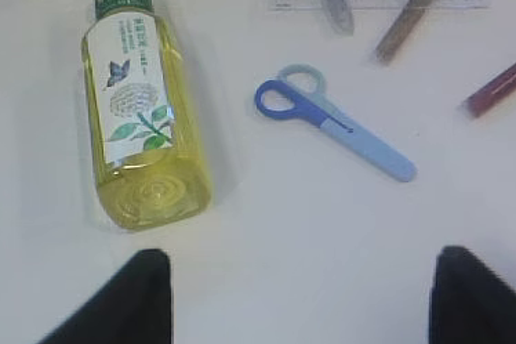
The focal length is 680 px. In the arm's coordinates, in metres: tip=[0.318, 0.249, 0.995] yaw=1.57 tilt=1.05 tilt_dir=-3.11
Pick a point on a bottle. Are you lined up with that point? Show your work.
Bottle: at (138, 109)
Going straight down, the gripper lands: below the picture
Offset right in the picture ~ -0.099 m
Offset up in the picture ~ 0.194 m
Picture right, in the arm's axes = (cos(yaw), sin(yaw)) = (cos(1.57), sin(1.57)) = (0.001, 1.000)
Picture up, in the arm's axes = (-sin(yaw), cos(yaw)) = (-1.000, 0.001)
Move = offset right * picture right + offset up * picture up = -0.099 * (0.001, 1.000) + 0.194 * (-1.000, 0.001) = (-0.194, -0.099) m
New position = tip + move = (0.318, 0.249) + (-0.194, -0.099) = (0.124, 0.150) m
Length of the move = sqrt((-0.194)**2 + (-0.099)**2) = 0.218 m
Lined up (within 0.02 m)? 0.218 >= 0.02, so no
